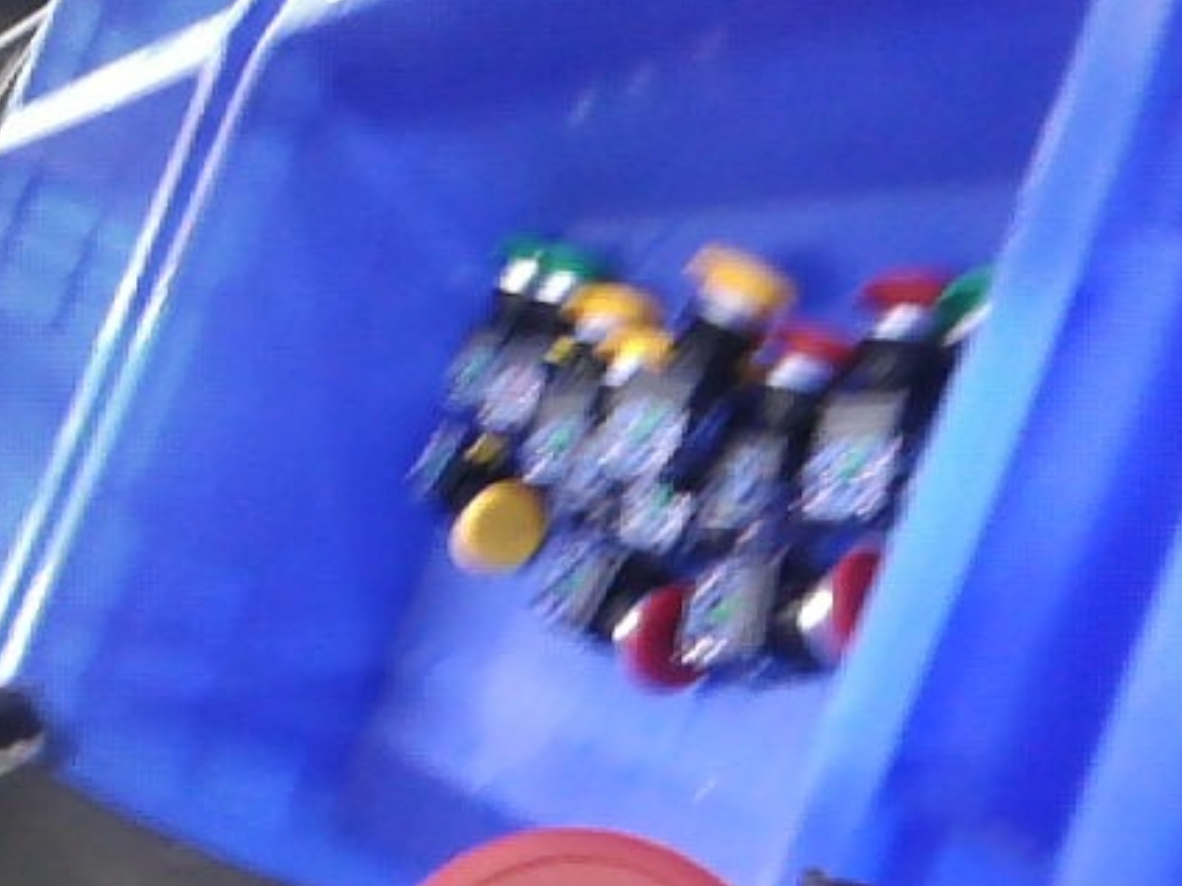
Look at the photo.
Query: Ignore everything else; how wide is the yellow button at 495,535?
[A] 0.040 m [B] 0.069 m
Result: A
